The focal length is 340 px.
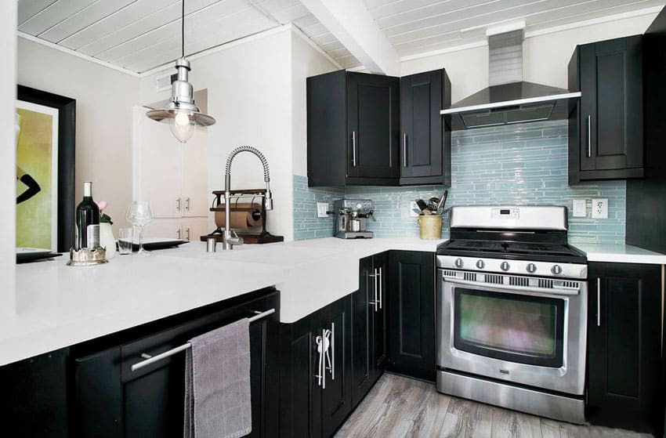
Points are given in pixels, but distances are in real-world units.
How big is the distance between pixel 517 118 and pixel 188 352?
2584 mm

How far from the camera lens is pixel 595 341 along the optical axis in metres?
1.87

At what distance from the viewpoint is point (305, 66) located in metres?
2.61

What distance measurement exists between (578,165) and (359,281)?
1605mm

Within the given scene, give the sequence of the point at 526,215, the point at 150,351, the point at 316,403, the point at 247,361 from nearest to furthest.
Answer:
the point at 150,351, the point at 247,361, the point at 316,403, the point at 526,215

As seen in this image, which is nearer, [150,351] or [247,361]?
[150,351]

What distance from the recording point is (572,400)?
188 cm

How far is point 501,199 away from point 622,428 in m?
1.54

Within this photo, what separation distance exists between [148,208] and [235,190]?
85cm

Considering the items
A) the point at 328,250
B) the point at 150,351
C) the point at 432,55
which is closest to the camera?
the point at 150,351

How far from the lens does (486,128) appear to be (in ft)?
8.97

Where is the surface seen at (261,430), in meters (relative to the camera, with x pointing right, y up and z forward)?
(-0.24, -0.70, 1.14)

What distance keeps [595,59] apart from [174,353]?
9.00 ft

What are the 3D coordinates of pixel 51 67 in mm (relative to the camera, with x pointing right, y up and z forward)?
(-2180, 1170, 2670)

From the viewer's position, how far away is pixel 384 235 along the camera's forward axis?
3086 mm

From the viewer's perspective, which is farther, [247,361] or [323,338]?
[323,338]

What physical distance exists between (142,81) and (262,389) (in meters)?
3.27

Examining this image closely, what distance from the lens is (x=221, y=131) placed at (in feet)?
9.04

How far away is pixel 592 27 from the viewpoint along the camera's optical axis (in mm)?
2455

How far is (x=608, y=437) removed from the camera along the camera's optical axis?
1790 mm

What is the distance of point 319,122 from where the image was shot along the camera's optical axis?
2613 millimetres

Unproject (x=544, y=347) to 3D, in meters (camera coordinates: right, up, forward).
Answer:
(1.20, -0.73, 1.95)
